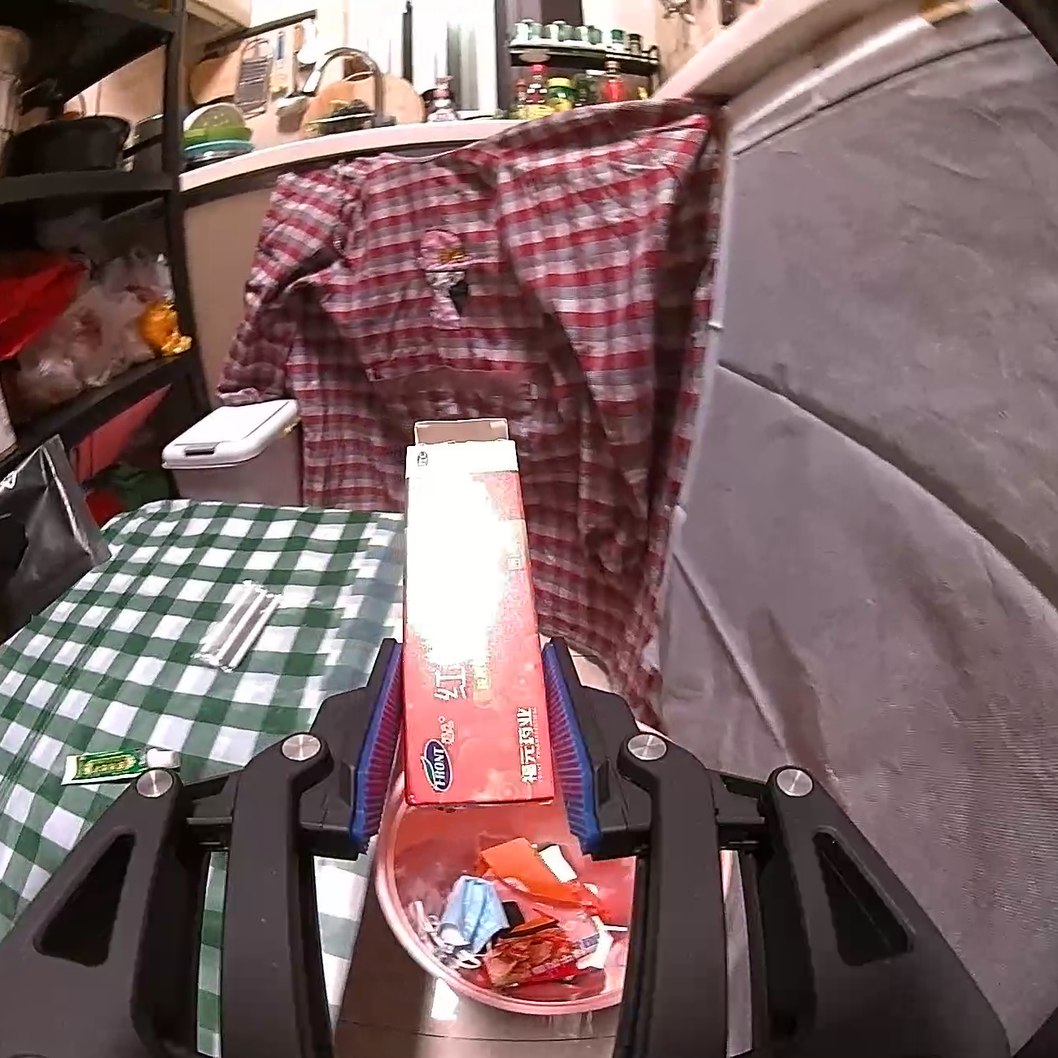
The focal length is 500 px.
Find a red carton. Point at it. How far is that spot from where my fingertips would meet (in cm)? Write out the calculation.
Where the fingertips would meet: at (476, 671), depth ≈ 12.9 cm
Red carton: at (474, 681), depth ≈ 11.3 cm
Ahead = object depth − fingertip depth = 11.3 − 12.9 = -1.6 cm
Right of the fingertips ≈ -0.1 cm
Down from the fingertips ≈ -0.2 cm
Straight-line distance = √(ahead² + right² + down²) = √((-1.6)² + (-0.1)² + (-0.2)²) = 1.6 cm
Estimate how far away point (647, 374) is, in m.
0.455
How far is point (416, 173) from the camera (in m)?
0.601
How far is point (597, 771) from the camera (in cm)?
7.4
